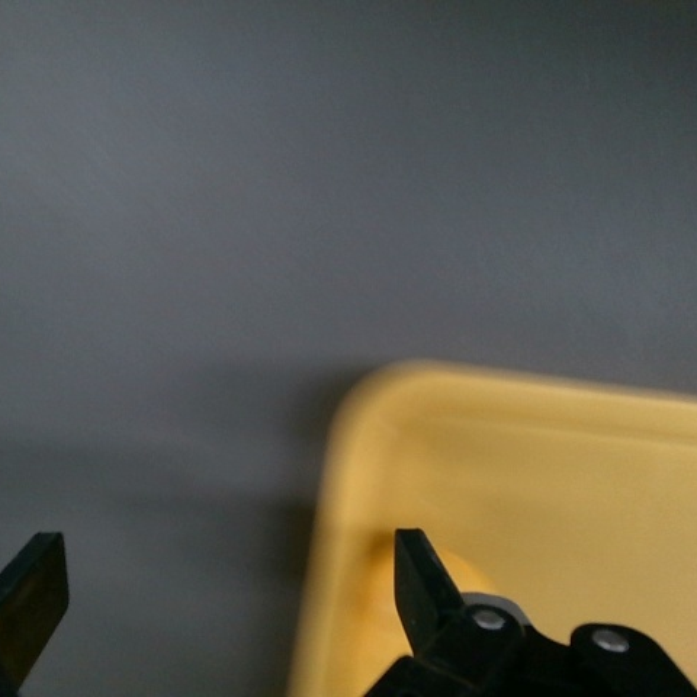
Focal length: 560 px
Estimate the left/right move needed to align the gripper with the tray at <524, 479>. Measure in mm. 129 millimeters to the right
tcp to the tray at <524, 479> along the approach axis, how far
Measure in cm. 9.5 centimeters
